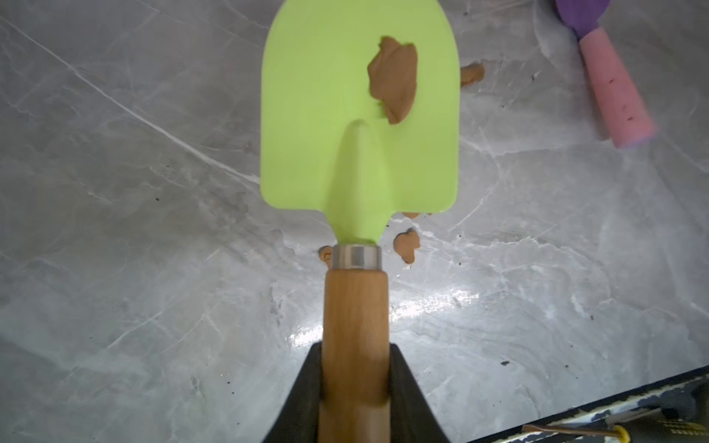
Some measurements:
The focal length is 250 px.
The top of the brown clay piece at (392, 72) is 0.12 m above the floor.
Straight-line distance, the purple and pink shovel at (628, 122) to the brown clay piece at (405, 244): 0.21 m.
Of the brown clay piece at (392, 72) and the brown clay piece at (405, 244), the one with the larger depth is the brown clay piece at (405, 244).
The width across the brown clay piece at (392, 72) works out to 0.02 m.
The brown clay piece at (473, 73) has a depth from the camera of 0.22 m.
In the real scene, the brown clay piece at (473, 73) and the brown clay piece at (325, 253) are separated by 0.20 m, point to point.
